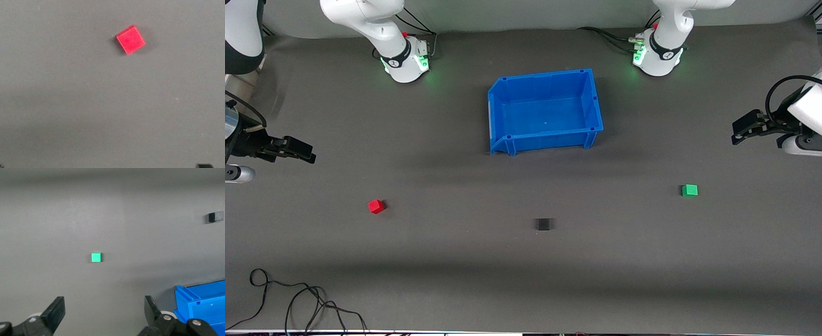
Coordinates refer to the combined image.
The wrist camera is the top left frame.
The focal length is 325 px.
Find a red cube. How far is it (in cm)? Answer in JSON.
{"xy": [130, 38], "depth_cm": 55.6}
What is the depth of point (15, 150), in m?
0.600
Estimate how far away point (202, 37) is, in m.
0.572
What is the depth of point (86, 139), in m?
0.599
